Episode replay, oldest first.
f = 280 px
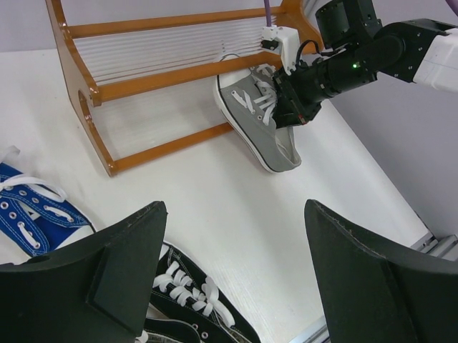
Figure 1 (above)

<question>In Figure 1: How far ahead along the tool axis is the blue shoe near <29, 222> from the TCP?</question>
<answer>Around 3.9 in forward.</answer>
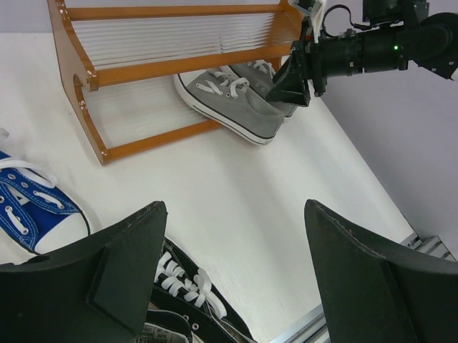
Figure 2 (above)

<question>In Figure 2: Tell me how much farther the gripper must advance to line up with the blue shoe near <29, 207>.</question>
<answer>The blue shoe near <29, 207> is 4.4 in ahead.</answer>
